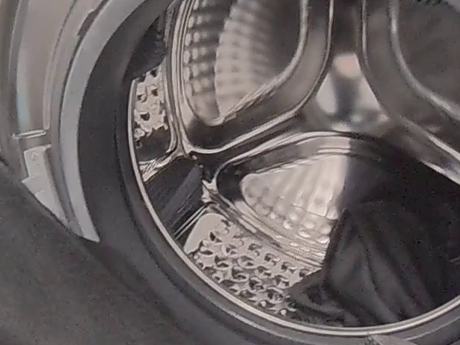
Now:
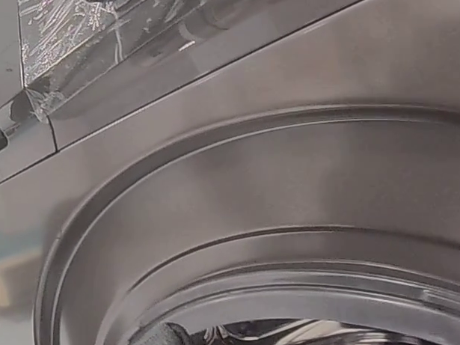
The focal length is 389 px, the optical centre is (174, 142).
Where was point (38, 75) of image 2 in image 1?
out of view
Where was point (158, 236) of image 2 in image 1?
out of view
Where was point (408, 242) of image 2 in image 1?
out of view
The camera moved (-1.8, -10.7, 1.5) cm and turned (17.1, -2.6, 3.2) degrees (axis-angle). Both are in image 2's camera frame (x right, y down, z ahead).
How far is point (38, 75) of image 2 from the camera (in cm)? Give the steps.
In image 1: out of view, so can't triangulate
Depth by eye ≈ 20.1 cm
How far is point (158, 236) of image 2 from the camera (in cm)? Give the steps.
In image 1: out of view, so can't triangulate
Depth by eye ≈ 19.7 cm
